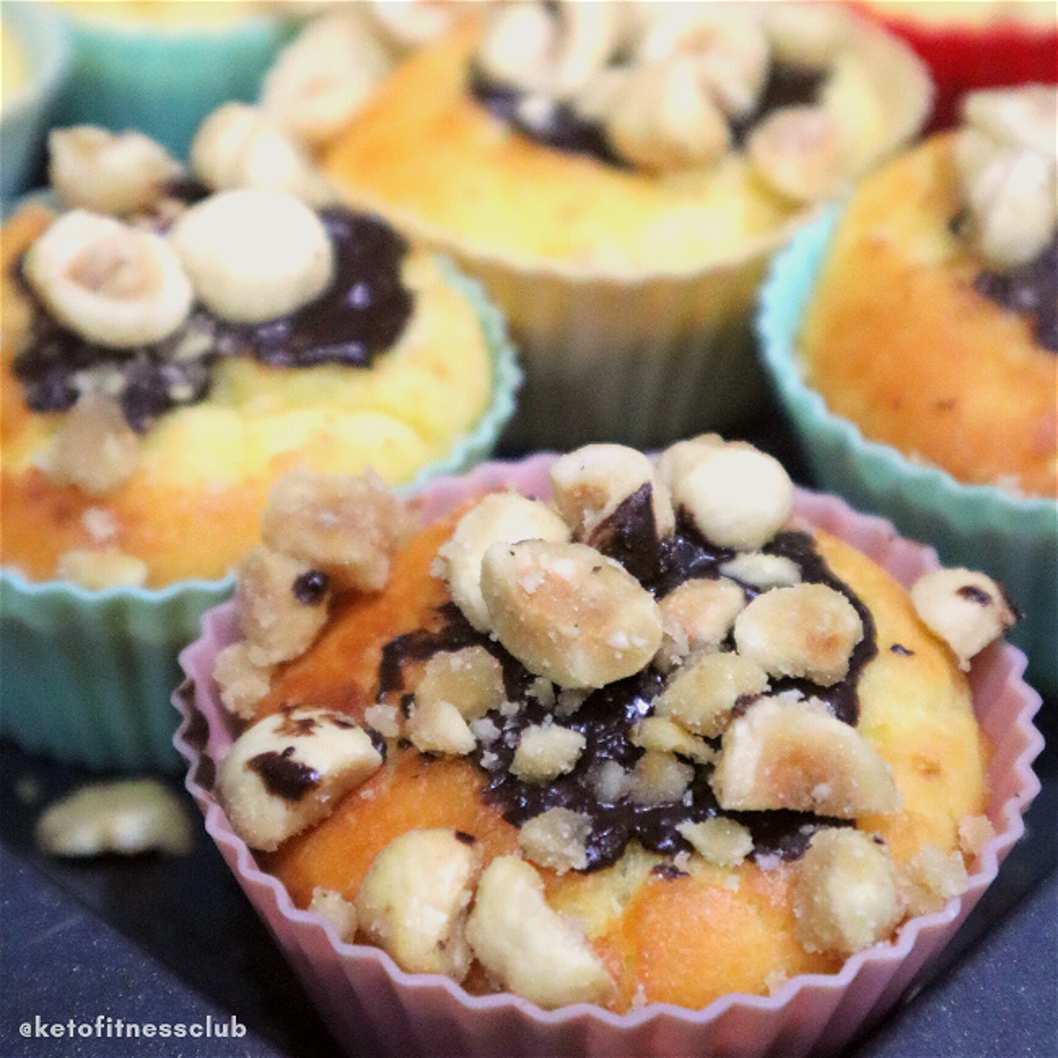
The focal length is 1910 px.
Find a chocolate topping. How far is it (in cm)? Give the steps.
Pixel: (210, 337)
Edge pixels: (25, 393), (406, 288)
Size in the image = sqrt((406 - 25)^2 + (393 - 288)^2) = 395 px
Physical size ≈ 4.0 cm
Depth = focal length * physical size / size in the image = 1910 * 4.0 / 395 = 19.3 cm
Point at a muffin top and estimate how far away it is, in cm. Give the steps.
Pixel: (606, 730)
Edge pixels: (222, 697), (983, 762)
Size in the image = sqrt((983 - 222)^2 + (762 - 697)^2) = 764 px
Physical size ≈ 6.2 cm
Depth = focal length * physical size / size in the image = 1910 * 6.2 / 764 = 15.5 cm
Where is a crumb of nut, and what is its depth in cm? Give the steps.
Pixel: (800, 764)
Edge pixels: (721, 747), (894, 783)
Size in the image = sqrt((894 - 721)^2 + (783 - 747)^2) = 177 px
Physical size ≈ 1.4 cm
Depth = focal length * physical size / size in the image = 1910 * 1.4 / 177 = 15.1 cm
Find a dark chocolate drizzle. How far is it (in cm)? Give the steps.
Pixel: (633, 700)
Edge pixels: (380, 695), (873, 651)
Size in the image = sqrt((873 - 380)^2 + (695 - 651)^2) = 495 px
Physical size ≈ 4.0 cm
Depth = focal length * physical size / size in the image = 1910 * 4.0 / 495 = 15.4 cm
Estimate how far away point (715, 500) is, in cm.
16.5
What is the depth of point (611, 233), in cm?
22.9
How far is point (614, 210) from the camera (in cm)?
22.9
